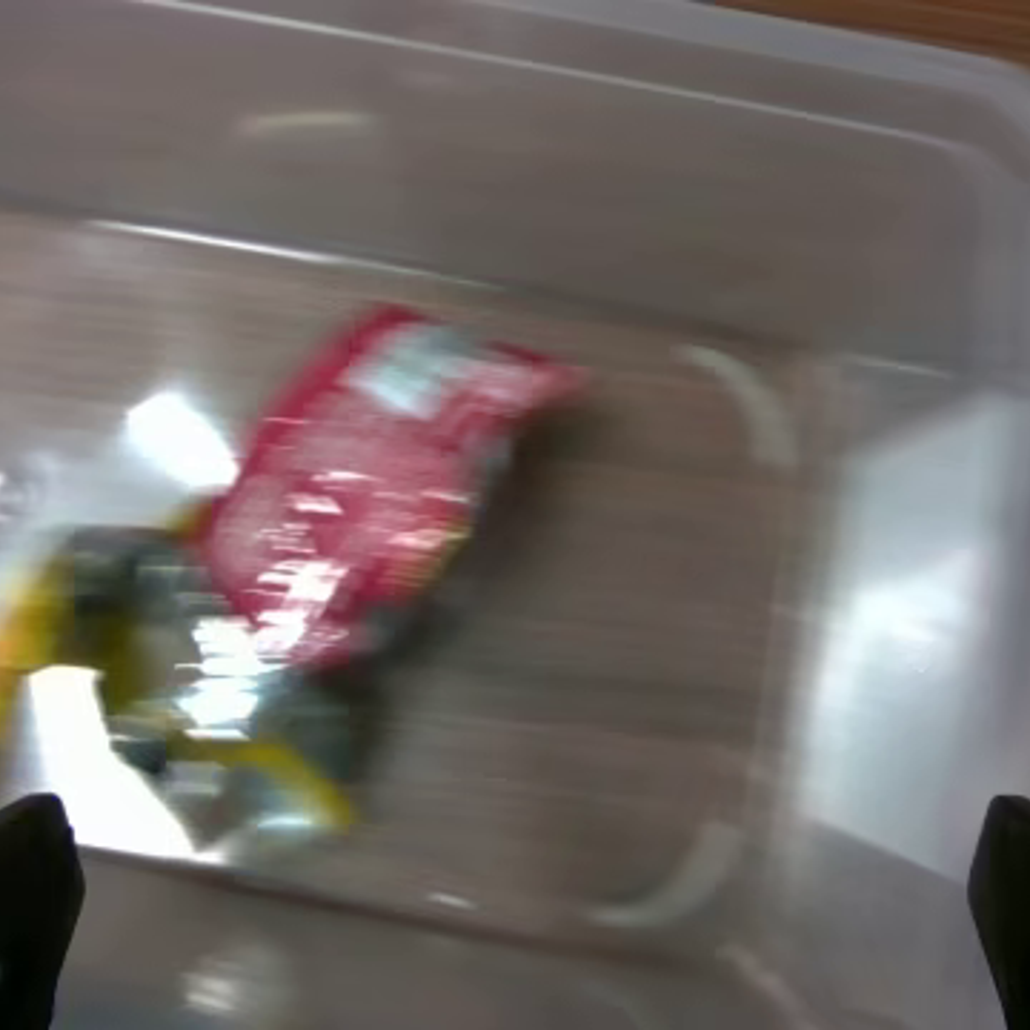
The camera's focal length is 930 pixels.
The red snack wrapper has a width of 5.3 centimetres.
Taking its longest dimension, the red snack wrapper measures about 8.2 centimetres.
The red snack wrapper has a depth from the camera of 20.6 centimetres.
